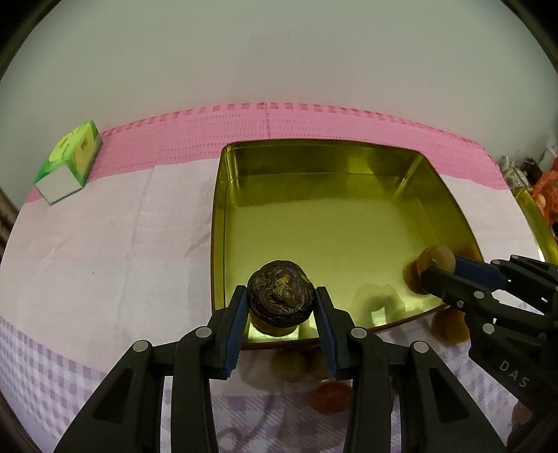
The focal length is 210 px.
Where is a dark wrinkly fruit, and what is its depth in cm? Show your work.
Position in the image: (281, 300)
Opposite edges: (249, 301), (314, 294)
Apparent span = √((314 − 249)² + (301 − 294)²) = 65 px
True span ≈ 3.5 cm
Distance = focal length × true span ÷ apparent span = 210 × 3.5 ÷ 65 = 11.3 cm
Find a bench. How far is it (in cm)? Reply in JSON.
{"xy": [105, 244], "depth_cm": 17.8}
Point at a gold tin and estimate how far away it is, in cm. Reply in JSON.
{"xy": [217, 223], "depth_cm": 14.8}
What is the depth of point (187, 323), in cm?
14.9
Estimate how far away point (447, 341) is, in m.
0.141
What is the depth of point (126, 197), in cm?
21.2
